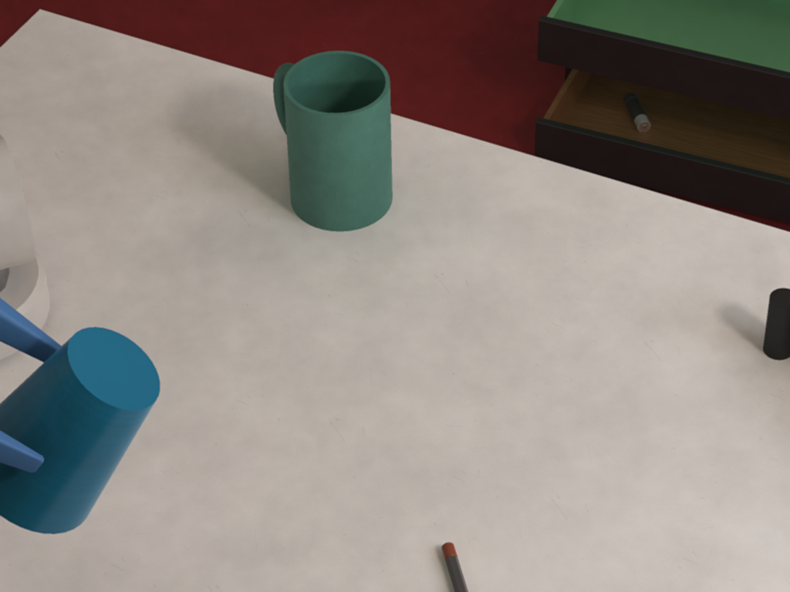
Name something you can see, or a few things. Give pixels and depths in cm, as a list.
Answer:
- mug (339, 144): 160.7 cm

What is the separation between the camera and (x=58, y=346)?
1240 mm

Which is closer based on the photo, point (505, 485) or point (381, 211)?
point (505, 485)

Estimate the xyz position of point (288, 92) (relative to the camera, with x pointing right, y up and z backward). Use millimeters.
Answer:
(-75, 144, -1610)

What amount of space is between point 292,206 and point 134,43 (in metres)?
0.25

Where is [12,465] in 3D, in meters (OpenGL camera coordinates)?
(-0.197, -0.087, -1.178)

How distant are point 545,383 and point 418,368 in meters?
0.09

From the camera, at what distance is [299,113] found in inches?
63.04

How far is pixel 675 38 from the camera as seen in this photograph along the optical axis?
2947mm

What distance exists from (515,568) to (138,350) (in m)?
0.33

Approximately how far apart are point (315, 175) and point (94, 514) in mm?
313

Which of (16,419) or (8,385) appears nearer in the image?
(16,419)

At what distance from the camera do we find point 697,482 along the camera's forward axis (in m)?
1.48

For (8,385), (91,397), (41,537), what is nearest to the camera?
(91,397)

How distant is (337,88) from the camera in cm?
166.4

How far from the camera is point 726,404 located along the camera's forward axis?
5.009 ft

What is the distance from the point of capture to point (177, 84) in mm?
1795

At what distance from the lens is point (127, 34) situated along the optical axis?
3281 mm
